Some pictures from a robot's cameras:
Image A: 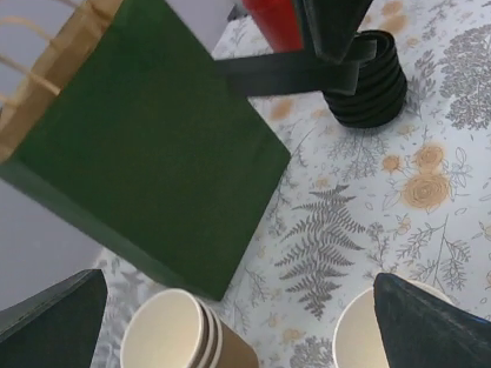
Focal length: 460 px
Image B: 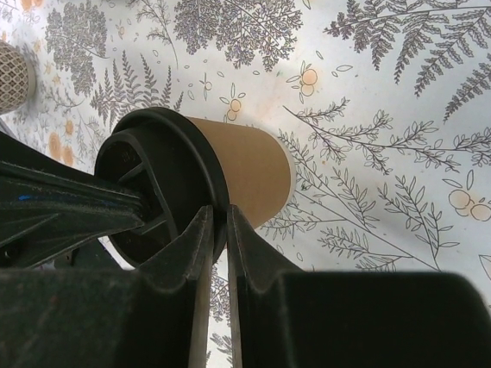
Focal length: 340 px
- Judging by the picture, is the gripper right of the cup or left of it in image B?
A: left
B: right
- B: right
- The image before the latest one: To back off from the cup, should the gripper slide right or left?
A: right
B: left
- B: left
